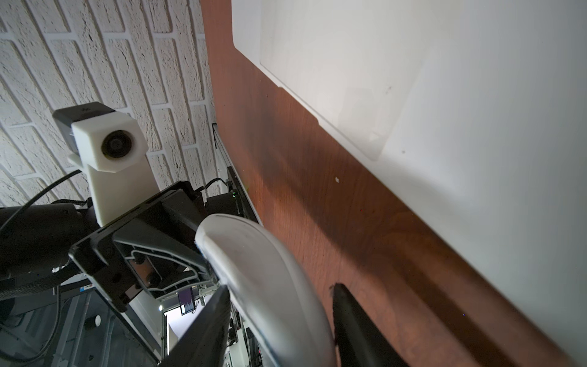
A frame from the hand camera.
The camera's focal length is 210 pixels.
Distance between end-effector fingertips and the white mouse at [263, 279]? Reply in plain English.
Right now, the white mouse at [263, 279] is 1.7 cm from the gripper tips.
